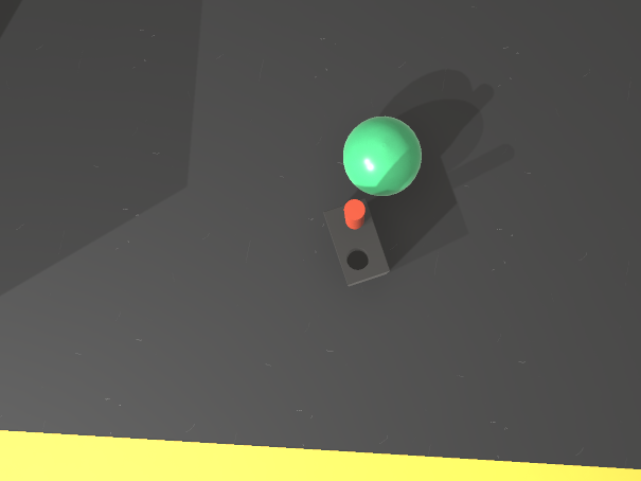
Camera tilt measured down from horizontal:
83°
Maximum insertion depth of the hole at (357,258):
2.5 centimetres
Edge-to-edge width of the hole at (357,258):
1.8 centimetres
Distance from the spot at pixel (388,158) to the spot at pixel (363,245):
7.1 centimetres
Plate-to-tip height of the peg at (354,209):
4.8 centimetres
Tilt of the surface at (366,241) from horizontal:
0°
